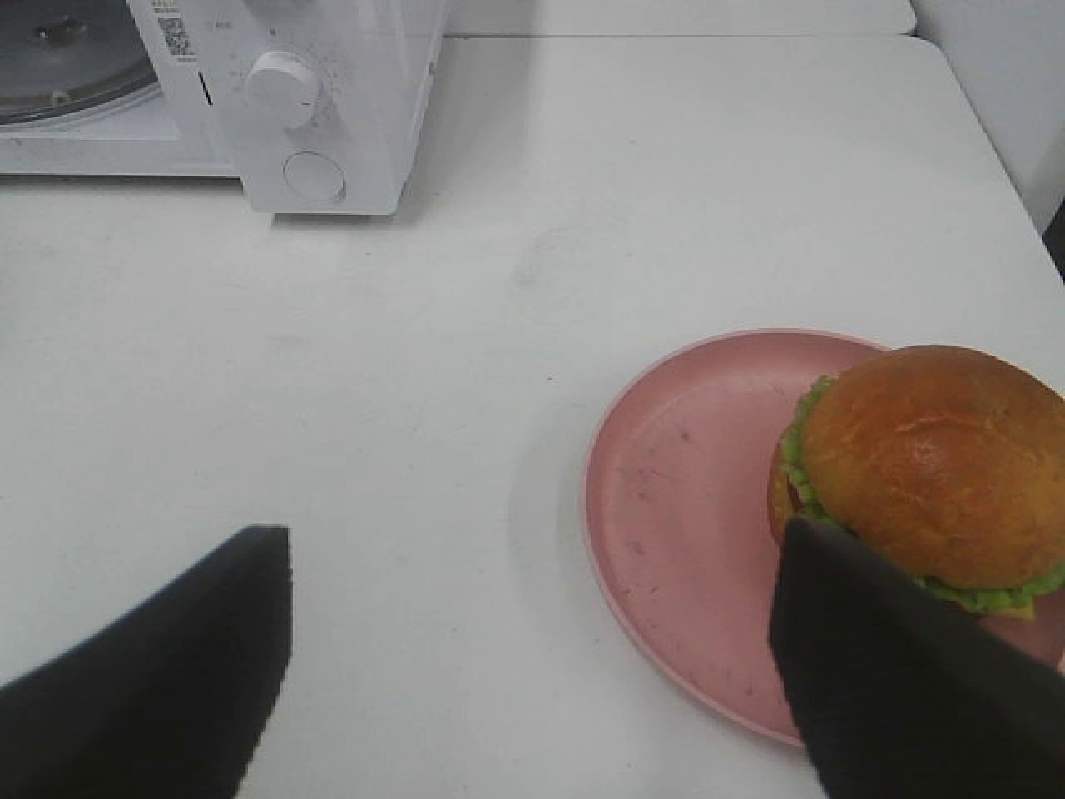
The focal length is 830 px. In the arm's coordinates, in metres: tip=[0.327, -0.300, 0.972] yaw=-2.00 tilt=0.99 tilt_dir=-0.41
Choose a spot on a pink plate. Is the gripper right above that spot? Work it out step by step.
Pink plate: at (683, 516)
Where the gripper would land: below the picture
Gap right in the picture ≈ 0.069 m
Gap up in the picture ≈ 0.124 m
Picture right, in the arm's axes = (cos(yaw), sin(yaw)) = (cos(-2.00), sin(-2.00)) = (-0.416, -0.909)
Picture up, in the arm's axes = (-sin(yaw), cos(yaw)) = (0.909, -0.416)
Move = gap right · picture right + gap up · picture up = 0.069 · (-0.416, -0.909) + 0.124 · (0.909, -0.416) = (0.084, -0.114) m
Target = tip + move = (0.327, -0.300) + (0.084, -0.114) = (0.411, -0.414) m
Distance to move = √(0.084² + (-0.114)²) = 0.142 m
Lined up (within 0.02 m)? 0.142 ≥ 0.02, so no
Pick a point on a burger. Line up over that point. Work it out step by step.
Burger: at (924, 475)
Where the gripper would land: below the picture
Gap right in the picture ≈ 0.139 m
Gap up in the picture ≈ 0.097 m
Picture right, in the arm's axes = (cos(yaw), sin(yaw)) = (cos(-2.00), sin(-2.00)) = (-0.416, -0.909)
Picture up, in the arm's axes = (-sin(yaw), cos(yaw)) = (0.909, -0.416)
Move = gap right · picture right + gap up · picture up = 0.139 · (-0.416, -0.909) + 0.097 · (0.909, -0.416) = (0.030, -0.167) m
Target = tip + move = (0.327, -0.300) + (0.030, -0.167) = (0.357, -0.467) m
Distance to move = √(0.030² + (-0.167)²) = 0.170 m
Already lined up (within 0.02 m)? 0.170 ≥ 0.02, so no
